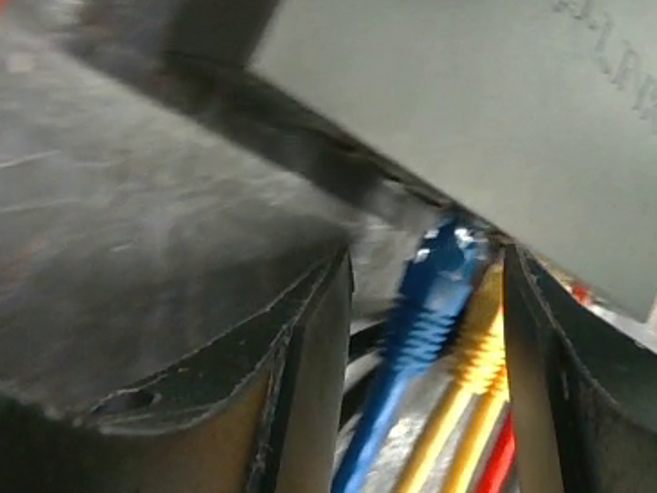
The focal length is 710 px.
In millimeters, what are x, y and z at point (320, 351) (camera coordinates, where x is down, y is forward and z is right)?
(16, 110, -1)

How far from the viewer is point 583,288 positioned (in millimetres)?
177

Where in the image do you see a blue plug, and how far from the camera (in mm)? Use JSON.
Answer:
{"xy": [432, 289], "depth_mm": 145}

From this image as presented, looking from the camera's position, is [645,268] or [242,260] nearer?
[242,260]

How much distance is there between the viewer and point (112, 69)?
0.113 m

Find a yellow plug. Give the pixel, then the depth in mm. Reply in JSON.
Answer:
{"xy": [479, 344], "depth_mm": 166}

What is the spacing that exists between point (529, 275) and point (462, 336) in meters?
0.050

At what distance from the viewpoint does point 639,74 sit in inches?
6.30

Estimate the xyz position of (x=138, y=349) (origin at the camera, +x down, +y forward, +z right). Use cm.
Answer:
(1.7, 13.1, -3.3)

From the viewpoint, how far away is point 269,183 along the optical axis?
13.9cm

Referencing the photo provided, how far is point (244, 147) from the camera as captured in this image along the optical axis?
133 mm

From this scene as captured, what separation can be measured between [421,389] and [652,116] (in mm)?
92

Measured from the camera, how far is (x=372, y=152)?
115mm

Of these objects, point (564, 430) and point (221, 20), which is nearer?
point (564, 430)

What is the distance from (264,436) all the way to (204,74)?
0.064m

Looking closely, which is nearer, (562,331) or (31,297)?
(562,331)

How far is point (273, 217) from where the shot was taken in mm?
142

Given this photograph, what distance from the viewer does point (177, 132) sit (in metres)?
0.123

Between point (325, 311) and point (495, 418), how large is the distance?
0.085 m
